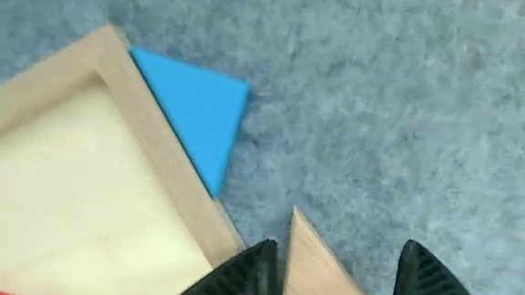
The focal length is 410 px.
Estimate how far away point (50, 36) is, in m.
0.12
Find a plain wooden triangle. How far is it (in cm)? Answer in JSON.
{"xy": [319, 284], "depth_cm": 12.6}
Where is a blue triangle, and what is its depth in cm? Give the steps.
Position in the image: (196, 111)
Edges: (172, 123), (245, 82)
Size in pixels = sqrt((245 - 172)^2 + (123 - 82)^2) = 84 px
True size: about 2.4 cm
Depth = focal length * true size / size in pixels = 410 * 2.4 / 84 = 11.7 cm
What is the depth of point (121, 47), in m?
0.12
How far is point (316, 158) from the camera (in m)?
0.13
